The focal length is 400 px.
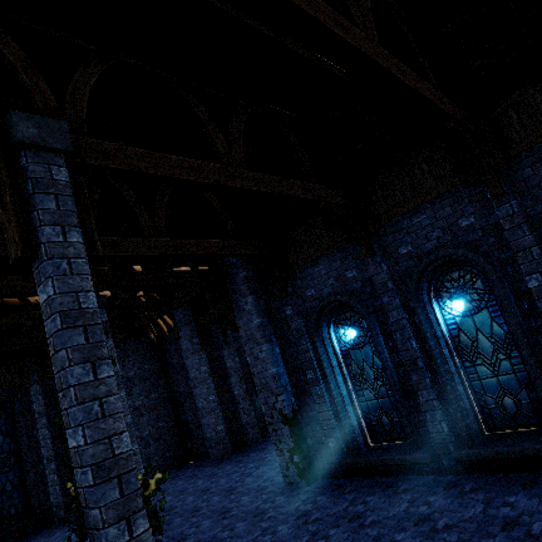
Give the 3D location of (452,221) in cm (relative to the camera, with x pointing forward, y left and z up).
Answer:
(884, -391, 104)

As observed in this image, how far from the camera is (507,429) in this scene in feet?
28.0

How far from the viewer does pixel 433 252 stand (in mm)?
9110

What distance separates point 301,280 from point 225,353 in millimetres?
10997

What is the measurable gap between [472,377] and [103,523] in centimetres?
809

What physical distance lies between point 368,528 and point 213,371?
45.8 ft

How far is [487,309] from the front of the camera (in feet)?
28.7

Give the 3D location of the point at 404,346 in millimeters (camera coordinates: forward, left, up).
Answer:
(9535, -3168, -1836)

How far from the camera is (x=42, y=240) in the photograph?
14.3 feet

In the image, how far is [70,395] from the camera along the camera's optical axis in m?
3.96

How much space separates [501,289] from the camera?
7.98 metres

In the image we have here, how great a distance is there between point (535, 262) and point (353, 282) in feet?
13.1

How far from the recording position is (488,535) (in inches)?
243

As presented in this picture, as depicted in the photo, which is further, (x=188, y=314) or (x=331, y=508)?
(x=188, y=314)

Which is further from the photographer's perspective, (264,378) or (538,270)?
(264,378)

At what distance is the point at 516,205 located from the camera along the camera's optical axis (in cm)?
798

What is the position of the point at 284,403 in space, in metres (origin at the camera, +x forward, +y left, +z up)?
(11.59, -0.38, -3.91)

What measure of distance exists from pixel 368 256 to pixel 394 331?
1.93 meters

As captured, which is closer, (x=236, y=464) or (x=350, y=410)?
(x=350, y=410)

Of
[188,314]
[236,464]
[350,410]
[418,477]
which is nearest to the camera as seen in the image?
[418,477]

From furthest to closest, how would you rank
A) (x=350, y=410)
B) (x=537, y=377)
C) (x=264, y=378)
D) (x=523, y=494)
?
(x=264, y=378)
(x=350, y=410)
(x=537, y=377)
(x=523, y=494)

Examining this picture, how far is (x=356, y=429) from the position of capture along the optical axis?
10.6 metres

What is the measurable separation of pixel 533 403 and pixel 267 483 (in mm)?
8098
